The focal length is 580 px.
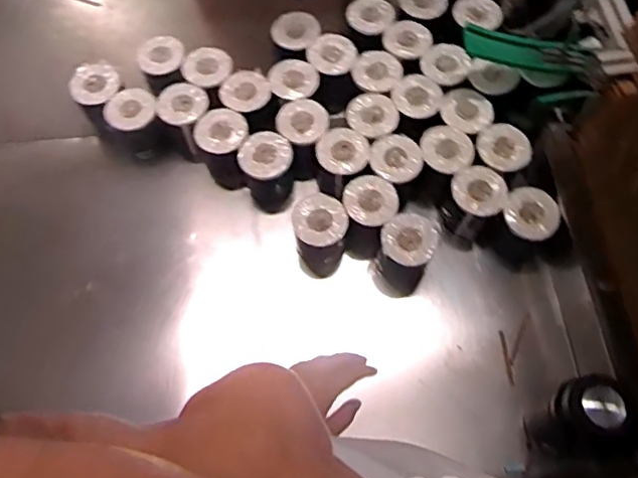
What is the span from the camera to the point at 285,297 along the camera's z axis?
1.158m

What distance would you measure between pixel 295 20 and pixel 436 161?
0.406 meters

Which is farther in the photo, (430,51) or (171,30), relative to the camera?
(171,30)

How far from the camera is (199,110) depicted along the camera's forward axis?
3.523 ft

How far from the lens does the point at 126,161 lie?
1.139 metres

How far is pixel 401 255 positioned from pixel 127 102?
1.928ft

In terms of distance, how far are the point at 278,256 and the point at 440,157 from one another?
0.369 metres

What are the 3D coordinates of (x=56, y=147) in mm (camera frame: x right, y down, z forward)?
(-554, -194, 1205)

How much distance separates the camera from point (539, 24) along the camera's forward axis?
3.521 feet

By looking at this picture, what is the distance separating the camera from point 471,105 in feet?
3.522

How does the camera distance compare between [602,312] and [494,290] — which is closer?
[602,312]

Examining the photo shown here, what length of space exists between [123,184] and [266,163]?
34.1 cm

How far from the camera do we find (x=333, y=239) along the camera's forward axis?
99.6 centimetres

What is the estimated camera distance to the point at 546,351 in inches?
39.99

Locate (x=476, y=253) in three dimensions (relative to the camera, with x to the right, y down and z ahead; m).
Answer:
(0.305, 0.027, 1.123)

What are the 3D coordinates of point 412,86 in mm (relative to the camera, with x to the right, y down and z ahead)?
(175, -289, 1086)

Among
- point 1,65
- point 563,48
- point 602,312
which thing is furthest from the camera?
point 1,65

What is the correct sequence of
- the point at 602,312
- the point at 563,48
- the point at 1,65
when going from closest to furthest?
the point at 602,312, the point at 563,48, the point at 1,65

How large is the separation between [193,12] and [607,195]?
98.7 centimetres

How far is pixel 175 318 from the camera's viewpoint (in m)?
1.143

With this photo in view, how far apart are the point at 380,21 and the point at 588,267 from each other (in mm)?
604

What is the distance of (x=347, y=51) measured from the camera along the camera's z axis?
1117 millimetres

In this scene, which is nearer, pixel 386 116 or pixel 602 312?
pixel 602 312
